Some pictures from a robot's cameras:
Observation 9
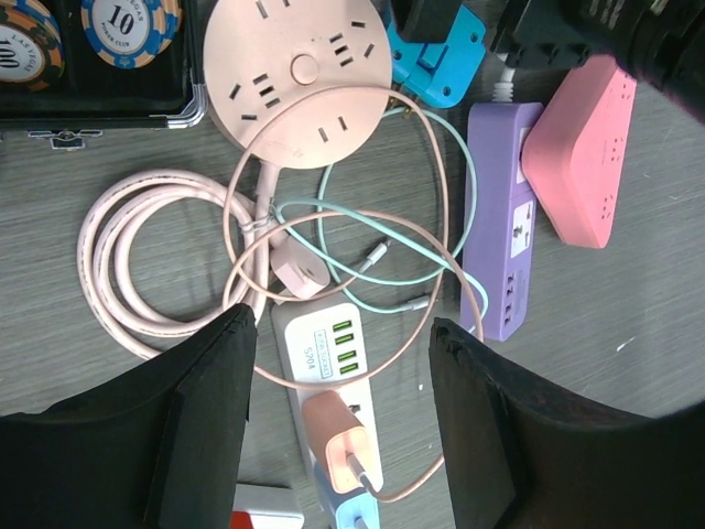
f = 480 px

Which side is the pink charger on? right
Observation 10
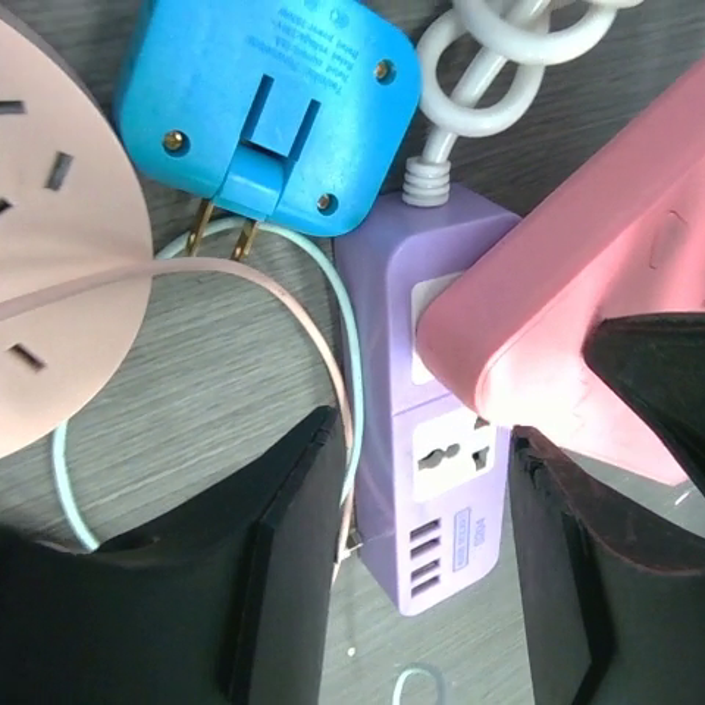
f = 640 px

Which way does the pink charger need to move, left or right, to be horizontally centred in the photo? left
